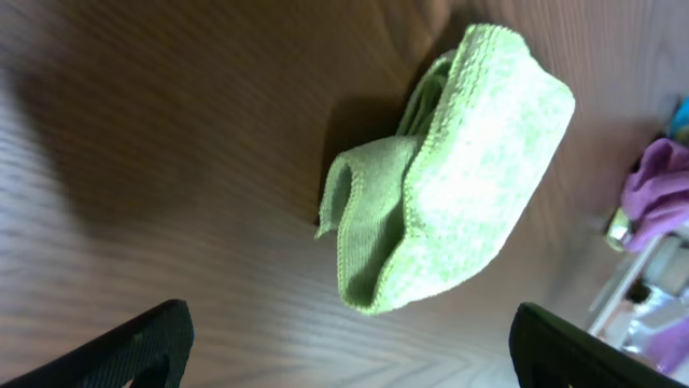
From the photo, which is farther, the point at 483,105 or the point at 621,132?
the point at 621,132

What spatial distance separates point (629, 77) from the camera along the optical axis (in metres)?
0.36

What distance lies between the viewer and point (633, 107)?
0.42m

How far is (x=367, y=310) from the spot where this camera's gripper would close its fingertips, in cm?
7.7

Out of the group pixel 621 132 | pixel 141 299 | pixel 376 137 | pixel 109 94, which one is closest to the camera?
pixel 109 94

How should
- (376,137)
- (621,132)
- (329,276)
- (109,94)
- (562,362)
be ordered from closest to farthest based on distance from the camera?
(562,362)
(109,94)
(376,137)
(329,276)
(621,132)

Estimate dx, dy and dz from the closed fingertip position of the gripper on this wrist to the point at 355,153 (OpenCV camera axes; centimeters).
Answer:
(0.4, -5.1, 4.8)

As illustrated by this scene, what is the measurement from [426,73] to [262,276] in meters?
0.13

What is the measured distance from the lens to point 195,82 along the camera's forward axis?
0.385 feet

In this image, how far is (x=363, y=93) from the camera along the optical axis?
16.2cm

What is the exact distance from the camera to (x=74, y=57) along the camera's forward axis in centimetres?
9.6

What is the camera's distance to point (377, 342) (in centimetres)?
27.8

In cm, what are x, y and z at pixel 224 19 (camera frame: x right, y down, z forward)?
(-4.0, -5.8, 11.4)

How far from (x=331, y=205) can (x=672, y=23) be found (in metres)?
0.45

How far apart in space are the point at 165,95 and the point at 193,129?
0.01m

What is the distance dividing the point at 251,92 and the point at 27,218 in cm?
8.1

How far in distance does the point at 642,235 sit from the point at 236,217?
70.0cm

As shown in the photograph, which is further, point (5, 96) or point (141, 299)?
point (141, 299)

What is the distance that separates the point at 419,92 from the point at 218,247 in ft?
0.39

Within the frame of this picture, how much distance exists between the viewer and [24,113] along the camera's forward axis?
95 mm

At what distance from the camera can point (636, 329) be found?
123.8 cm

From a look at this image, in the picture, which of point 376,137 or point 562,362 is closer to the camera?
point 562,362

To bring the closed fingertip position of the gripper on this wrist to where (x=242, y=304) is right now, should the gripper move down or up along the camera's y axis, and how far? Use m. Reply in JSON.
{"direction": "down", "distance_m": 0.021}

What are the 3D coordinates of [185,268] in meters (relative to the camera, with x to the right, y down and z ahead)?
(-0.068, 0.031, 0.146)

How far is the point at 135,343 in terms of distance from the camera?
2.87 inches

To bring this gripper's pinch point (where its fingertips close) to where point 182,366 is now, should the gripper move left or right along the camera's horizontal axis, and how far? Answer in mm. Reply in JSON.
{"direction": "left", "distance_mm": 44}

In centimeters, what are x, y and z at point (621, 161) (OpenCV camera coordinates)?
(38.7, -4.7, 48.7)
